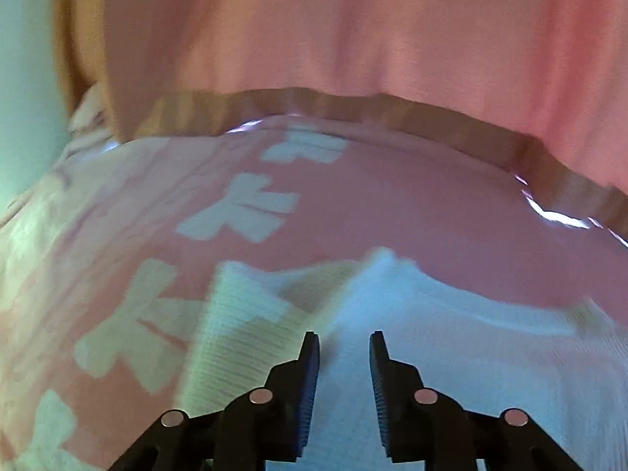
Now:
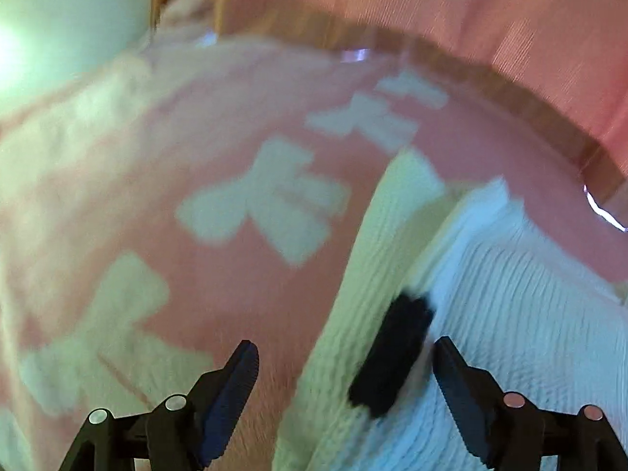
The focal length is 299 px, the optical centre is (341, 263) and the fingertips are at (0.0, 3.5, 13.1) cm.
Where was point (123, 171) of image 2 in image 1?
[40, 312]
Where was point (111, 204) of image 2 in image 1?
[36, 345]
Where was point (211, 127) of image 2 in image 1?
[100, 254]
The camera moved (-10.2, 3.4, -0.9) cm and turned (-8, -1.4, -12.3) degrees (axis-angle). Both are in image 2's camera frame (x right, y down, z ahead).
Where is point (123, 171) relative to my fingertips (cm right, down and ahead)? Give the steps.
In image 1: (40, 312)
Lens distortion: too large to triangulate
Depth by eye ≈ 17.7 cm
Right of the camera ≈ -16.9 cm
Down from the camera ≈ -7.1 cm
From the fingertips = (right, down, depth) − fingertips = (-16.9, -7.1, 17.7) − (0.0, 3.5, 13.1) = (-16.9, -10.6, 4.6) cm
Between the fingers? no
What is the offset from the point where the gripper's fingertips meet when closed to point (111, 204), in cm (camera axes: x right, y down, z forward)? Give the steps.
In image 1: (36, 345)
Lens distortion: too large to triangulate
Depth by eye ≈ 16.0 cm
Right of the camera ≈ -16.0 cm
Down from the camera ≈ -4.1 cm
From the fingertips = (right, down, depth) − fingertips = (-16.0, -4.1, 16.0) − (0.0, 3.5, 13.1) = (-16.0, -7.6, 2.9) cm
Between the fingers? no
